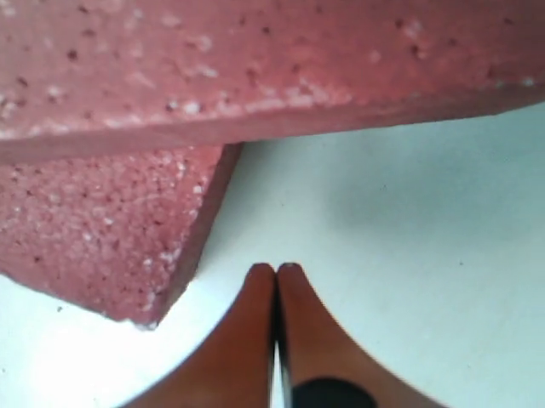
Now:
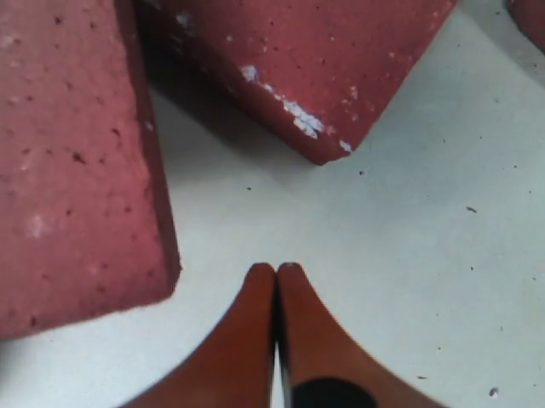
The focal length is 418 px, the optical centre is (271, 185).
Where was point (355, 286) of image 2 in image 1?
out of view
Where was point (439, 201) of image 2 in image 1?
out of view
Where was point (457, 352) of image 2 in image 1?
out of view
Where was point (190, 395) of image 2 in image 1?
on the gripper
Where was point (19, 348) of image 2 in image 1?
[244, 216]
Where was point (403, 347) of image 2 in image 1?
out of view
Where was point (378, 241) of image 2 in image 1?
out of view
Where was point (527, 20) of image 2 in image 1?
out of view
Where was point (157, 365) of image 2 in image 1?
[379, 255]
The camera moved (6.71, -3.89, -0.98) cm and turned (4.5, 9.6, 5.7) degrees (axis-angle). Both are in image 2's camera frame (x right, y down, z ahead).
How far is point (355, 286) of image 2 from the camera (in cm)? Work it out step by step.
Same point in image 1: out of view, so can't triangulate
Depth by eye ~ 19.4 cm
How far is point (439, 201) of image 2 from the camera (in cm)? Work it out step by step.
Same point in image 1: out of view, so can't triangulate
Depth by eye ~ 20.3 cm
